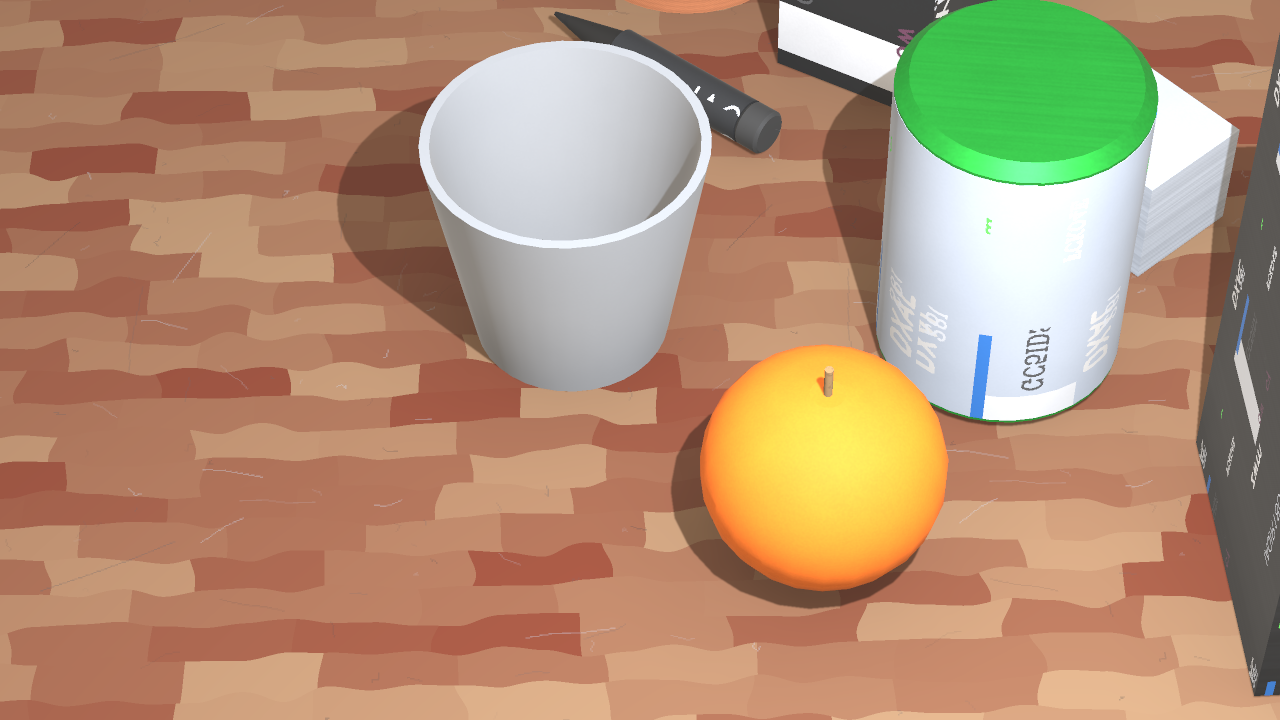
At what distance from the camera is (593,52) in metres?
0.899

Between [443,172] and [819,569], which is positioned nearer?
[819,569]

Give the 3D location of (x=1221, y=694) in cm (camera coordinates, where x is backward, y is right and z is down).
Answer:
(-83.7, 16.2, 9.3)

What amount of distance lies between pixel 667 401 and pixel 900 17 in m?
0.151

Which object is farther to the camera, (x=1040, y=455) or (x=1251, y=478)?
(x=1040, y=455)

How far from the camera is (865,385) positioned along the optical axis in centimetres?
83.0

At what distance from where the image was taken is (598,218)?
36.92 inches

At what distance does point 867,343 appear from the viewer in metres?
0.924

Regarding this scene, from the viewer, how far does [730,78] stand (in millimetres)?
1001

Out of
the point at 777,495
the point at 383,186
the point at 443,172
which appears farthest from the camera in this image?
the point at 383,186

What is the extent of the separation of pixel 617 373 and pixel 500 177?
70 mm

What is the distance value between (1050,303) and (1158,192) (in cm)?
7.7

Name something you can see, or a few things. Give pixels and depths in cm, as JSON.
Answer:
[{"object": "can", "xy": [1012, 206], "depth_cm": 82.8}, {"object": "cup", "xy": [567, 180], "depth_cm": 93.0}]

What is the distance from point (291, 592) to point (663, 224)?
5.91 inches

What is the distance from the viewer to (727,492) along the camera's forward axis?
830 mm

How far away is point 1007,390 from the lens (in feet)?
2.907

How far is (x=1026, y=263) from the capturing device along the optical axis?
844 millimetres

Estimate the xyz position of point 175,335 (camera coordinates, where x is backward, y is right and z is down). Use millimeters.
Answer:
(-929, -143, -8)
